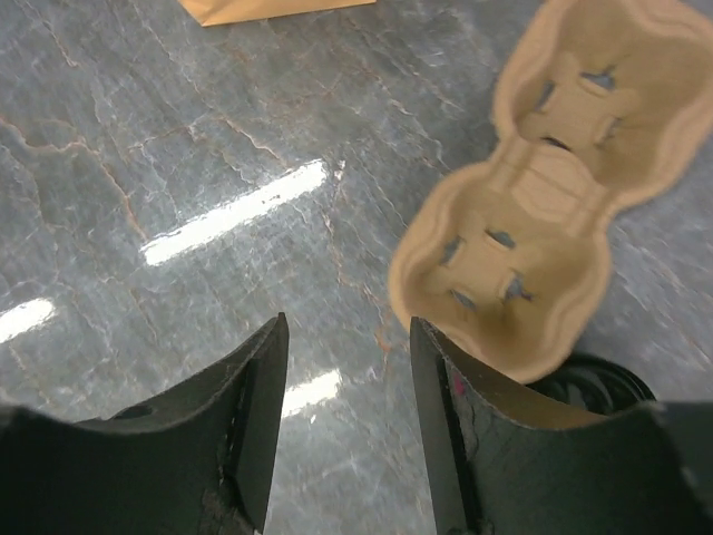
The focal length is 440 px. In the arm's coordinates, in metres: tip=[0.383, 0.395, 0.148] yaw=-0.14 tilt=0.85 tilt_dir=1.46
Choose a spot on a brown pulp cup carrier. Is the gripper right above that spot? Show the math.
Brown pulp cup carrier: pixel (501, 262)
Going straight down, the gripper lands at: (358, 297)
Error right in the picture ≈ 0.090 m
Error up in the picture ≈ 0.022 m
Picture right, in the arm's axes = (cos(yaw), sin(yaw)) = (cos(-0.14), sin(-0.14)) = (0.990, -0.140)
Picture up, in the arm's axes = (-sin(yaw), cos(yaw)) = (0.140, 0.990)
Move = error right × picture right + error up × picture up = 0.090 × (0.990, -0.140) + 0.022 × (0.140, 0.990) = (0.092, 0.009) m
Goal = tip + move = (0.383, 0.395) + (0.092, 0.009) = (0.475, 0.404) m
Distance to move = √(0.092² + 0.009²) = 0.092 m
Lined up (within 0.02 m)? 0.092 ≥ 0.02, so no
